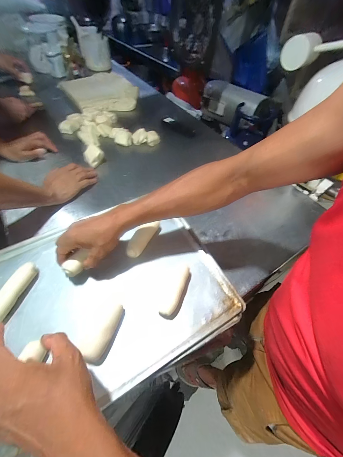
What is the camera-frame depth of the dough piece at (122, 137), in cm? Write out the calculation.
Edge pixels: (110, 136), (132, 136)
Real span across the view ~ 8.2 cm
Span in pixels = 132 - 110 = 22 px
Focal length ~ 200 px
Depth = focal length * real span / span in pixels = 200 * 8.2 / 22 = 74.5 cm
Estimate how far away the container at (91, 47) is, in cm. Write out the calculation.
Edge pixels: (75, 18), (91, 71)
Real span across the view ~ 32.8 cm
Span in pixels = sqrt((91 - 75)**2 + (71 - 18)**2) = 55 px
Depth = focal length * real span / span in pixels = 200 * 32.8 / 55 = 119.3 cm
